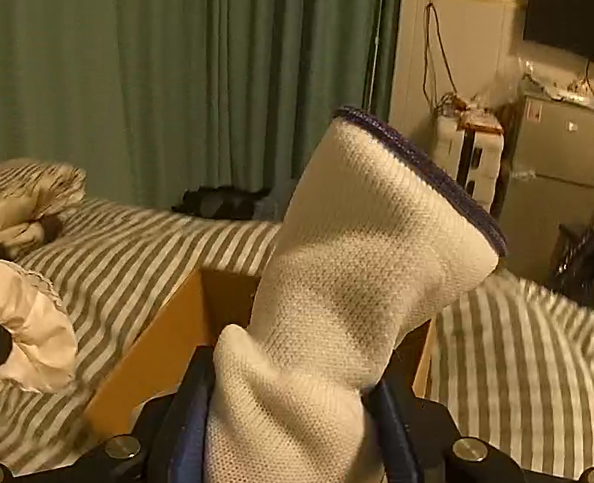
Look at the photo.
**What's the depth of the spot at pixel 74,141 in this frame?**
137.9 cm

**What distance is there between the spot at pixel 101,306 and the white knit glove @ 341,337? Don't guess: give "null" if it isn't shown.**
42.4 cm

